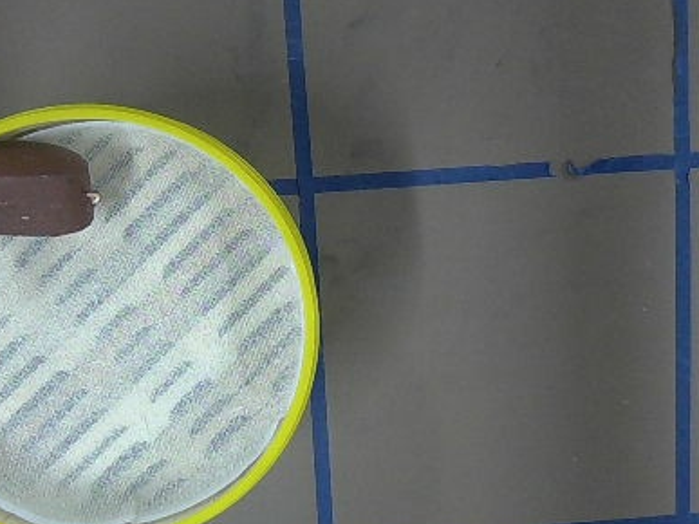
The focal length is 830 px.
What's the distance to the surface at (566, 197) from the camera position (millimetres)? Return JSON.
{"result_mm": 529}
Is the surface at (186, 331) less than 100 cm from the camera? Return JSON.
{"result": true}
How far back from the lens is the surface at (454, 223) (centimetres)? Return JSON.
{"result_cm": 52.7}
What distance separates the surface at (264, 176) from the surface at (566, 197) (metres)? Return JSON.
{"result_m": 0.190}
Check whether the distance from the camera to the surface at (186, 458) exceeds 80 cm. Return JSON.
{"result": false}
